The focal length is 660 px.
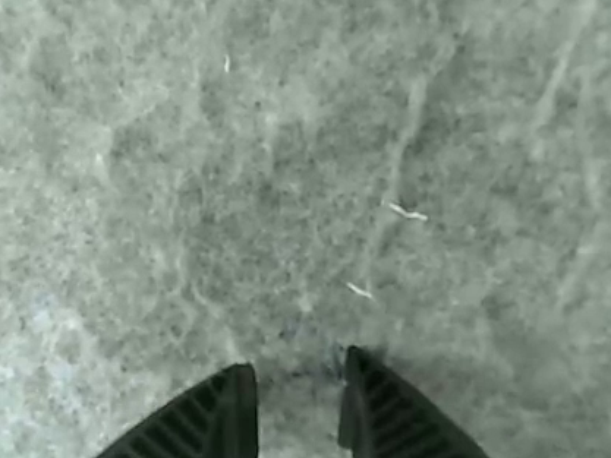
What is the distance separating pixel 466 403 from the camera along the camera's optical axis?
119 mm

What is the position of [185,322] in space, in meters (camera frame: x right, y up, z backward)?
(-0.022, -0.017, -0.118)

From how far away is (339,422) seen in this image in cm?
11.9

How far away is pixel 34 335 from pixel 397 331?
0.217ft

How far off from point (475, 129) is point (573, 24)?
0.022 metres

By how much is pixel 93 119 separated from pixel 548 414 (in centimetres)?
9.6

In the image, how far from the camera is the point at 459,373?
118 millimetres

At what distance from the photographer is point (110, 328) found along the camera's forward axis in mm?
119

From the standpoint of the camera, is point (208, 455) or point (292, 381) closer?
point (208, 455)

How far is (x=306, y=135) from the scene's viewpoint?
0.370ft

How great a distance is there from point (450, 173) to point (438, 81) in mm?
15

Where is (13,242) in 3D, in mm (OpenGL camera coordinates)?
(-51, -2, -116)

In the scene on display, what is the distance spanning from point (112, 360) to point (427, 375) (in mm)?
58

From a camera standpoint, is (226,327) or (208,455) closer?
(208,455)

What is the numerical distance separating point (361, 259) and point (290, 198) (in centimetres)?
1.6

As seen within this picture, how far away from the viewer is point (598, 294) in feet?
0.379

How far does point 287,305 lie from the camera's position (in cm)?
11.7

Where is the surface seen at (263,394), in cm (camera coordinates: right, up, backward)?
(-0.8, -3.1, -12.0)

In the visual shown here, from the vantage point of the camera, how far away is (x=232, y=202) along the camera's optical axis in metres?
0.115

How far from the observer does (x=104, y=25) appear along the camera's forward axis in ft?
0.362
